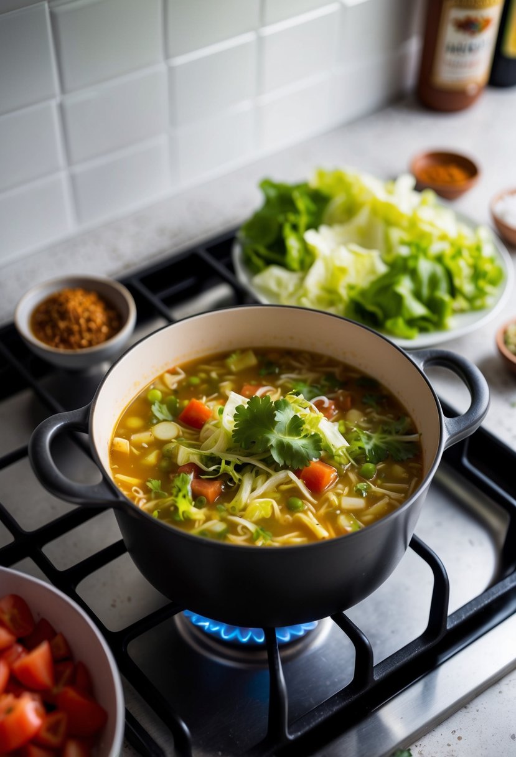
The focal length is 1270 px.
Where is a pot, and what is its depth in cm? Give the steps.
Pixel: (252, 566)
Edges: (55, 494), (483, 414)
Apparent size = √((483 - 55)² + (494 - 414)²) = 435 px
Physical size ≈ 27.5 cm
Distance = focal length · physical size / apparent size = 1270 · 27.5 / 435 = 80.3 cm
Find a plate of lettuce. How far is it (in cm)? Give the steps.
Pixel: (374, 256)
Edges: (242, 225), (510, 288)
Apparent size = √((510 - 242)² + (288 - 225)²) = 275 px
Physical size ≈ 24.0 cm
Distance = focal length · physical size / apparent size = 1270 · 24.0 / 275 = 110.8 cm
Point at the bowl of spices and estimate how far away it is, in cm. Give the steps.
Pixel: (76, 319)
Edges: (14, 322), (136, 316)
Apparent size = √((136 - 14)² + (322 - 316)²) = 122 px
Physical size ≈ 9.7 cm
Distance = focal length · physical size / apparent size = 1270 · 9.7 / 122 = 101.0 cm
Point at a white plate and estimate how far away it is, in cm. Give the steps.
Pixel: (422, 338)
Edges: (238, 279), (506, 302)
Apparent size = √((506 - 238)² + (302 - 279)²) = 269 px
Physical size ≈ 23.0 cm
Distance = focal length · physical size / apparent size = 1270 · 23.0 / 269 = 108.6 cm
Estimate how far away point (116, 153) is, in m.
1.141
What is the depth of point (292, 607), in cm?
79.4
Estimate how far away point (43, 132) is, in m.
1.074
